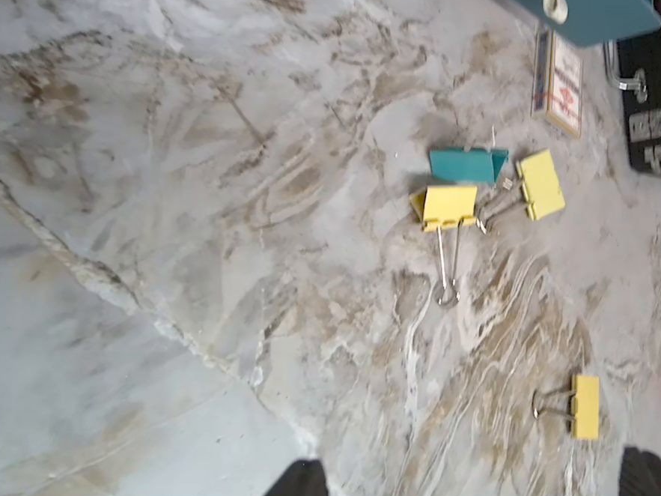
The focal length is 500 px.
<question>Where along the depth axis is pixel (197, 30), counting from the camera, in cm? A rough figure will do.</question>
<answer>27 cm</answer>
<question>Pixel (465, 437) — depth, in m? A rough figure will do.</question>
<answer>0.35 m</answer>
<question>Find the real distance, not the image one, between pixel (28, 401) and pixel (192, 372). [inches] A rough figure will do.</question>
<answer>2 in</answer>
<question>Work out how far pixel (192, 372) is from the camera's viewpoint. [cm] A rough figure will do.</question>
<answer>26 cm</answer>
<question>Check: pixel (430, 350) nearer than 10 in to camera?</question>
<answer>no</answer>
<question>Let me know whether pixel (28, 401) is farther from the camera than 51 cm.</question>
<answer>no</answer>
